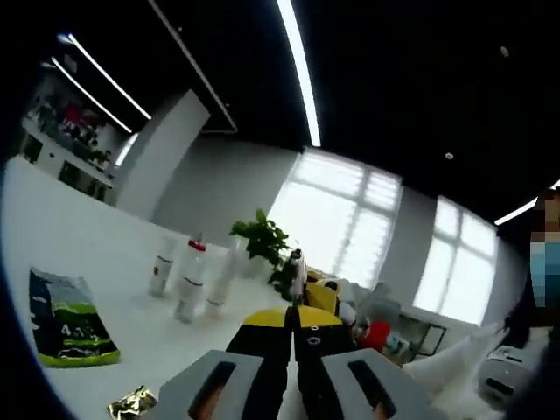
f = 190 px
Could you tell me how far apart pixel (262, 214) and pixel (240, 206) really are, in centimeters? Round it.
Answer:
Roughly 164 cm.
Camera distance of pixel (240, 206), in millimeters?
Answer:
Somewhere near 2655 mm.
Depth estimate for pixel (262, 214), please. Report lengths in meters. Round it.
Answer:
1.12 m from the camera.
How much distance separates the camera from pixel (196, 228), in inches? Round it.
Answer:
Maybe 105 in.
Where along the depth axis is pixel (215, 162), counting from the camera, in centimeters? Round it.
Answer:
It's roughly 303 cm from the lens.
